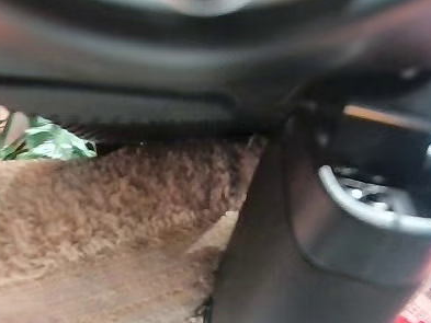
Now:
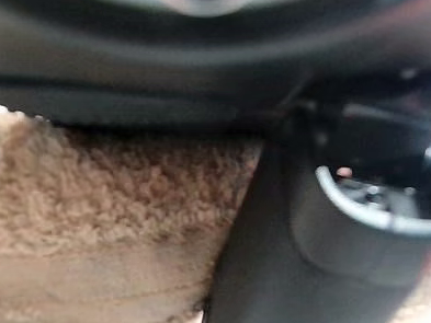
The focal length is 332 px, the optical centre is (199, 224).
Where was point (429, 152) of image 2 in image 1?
on the gripper
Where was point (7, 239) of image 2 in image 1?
moved
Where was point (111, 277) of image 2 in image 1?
moved
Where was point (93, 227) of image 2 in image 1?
moved
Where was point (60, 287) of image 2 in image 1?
moved
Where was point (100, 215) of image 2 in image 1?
moved
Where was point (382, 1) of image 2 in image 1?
on the gripper
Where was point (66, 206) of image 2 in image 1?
moved
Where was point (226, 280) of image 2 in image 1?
on the gripper
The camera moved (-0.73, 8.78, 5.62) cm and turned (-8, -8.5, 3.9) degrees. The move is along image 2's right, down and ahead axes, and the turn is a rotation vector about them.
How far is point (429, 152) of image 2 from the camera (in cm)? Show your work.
Same point in image 1: it moves with the camera, so can't triangulate
Depth by eye ≈ 5.6 cm
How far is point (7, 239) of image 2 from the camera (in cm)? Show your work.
Same point in image 1: it moved, so can't triangulate
Depth by eye ≈ 7.6 cm
